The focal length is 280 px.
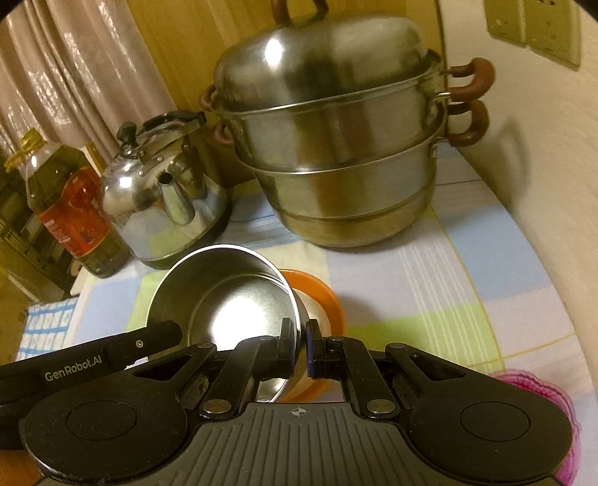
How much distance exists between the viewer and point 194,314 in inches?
7.42

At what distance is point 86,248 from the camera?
442mm

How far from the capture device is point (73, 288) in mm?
1135

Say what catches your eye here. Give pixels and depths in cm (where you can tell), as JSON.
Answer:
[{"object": "pink glass bowl", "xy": [564, 403]}, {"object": "orange bowl", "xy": [321, 295], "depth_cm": 25.9}, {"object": "steel bowl", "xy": [224, 295], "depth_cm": 19.3}]

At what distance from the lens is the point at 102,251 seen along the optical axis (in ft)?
1.53

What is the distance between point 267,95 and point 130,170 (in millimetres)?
260

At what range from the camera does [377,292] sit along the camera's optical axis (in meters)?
0.33

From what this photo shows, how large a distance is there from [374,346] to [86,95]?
1.69 m

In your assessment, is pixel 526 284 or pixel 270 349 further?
pixel 526 284

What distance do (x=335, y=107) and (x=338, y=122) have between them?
0.052ft

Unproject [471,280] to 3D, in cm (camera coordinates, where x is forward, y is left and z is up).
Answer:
(29.7, -21.5, -2.6)

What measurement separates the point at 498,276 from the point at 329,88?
0.958 feet

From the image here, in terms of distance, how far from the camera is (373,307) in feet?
1.05

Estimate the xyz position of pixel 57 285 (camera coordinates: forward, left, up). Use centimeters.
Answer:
(152.1, 180.1, -20.2)

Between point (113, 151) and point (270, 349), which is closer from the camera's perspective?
point (270, 349)

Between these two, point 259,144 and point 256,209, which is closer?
point 259,144

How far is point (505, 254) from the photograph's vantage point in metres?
0.30

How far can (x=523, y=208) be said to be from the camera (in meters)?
0.31
